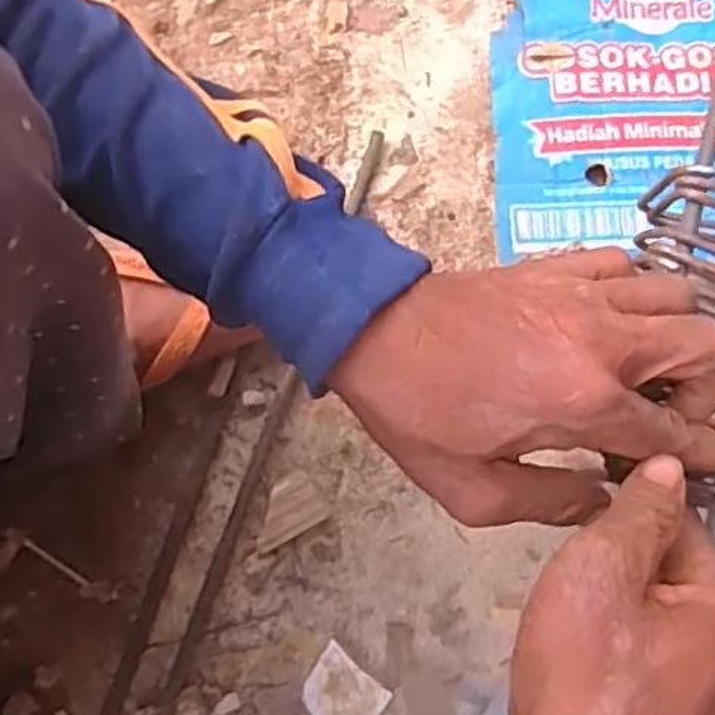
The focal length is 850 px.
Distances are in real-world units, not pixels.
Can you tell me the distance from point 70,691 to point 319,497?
0.19m

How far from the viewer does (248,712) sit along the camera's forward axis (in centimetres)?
56.1

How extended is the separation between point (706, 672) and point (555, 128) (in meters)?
0.37

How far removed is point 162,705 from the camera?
566 mm

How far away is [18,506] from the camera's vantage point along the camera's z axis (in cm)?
59.6

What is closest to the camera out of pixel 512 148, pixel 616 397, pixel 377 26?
pixel 616 397

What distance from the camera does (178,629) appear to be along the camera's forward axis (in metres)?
0.57

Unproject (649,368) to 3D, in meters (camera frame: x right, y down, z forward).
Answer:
(0.104, 0.004, 0.292)

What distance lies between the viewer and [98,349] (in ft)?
1.22

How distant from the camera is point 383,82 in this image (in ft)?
1.91

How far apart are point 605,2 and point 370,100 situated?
17.2cm

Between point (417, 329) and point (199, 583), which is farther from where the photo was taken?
point (199, 583)

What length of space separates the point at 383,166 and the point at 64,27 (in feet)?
0.99

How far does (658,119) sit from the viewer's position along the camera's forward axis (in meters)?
0.52

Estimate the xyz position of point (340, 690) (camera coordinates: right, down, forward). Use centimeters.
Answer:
(-0.7, 20.2, 54.5)

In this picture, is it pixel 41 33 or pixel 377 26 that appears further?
pixel 377 26

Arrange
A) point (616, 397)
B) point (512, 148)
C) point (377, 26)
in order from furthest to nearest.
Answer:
1. point (377, 26)
2. point (512, 148)
3. point (616, 397)

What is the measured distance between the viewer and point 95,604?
585 mm

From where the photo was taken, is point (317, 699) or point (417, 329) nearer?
point (417, 329)

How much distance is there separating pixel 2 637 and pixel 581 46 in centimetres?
52.9

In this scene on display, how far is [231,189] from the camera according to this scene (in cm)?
28.6

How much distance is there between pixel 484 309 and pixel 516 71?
304 mm

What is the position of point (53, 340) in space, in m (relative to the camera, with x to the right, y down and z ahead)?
(-0.117, -0.008, 0.357)
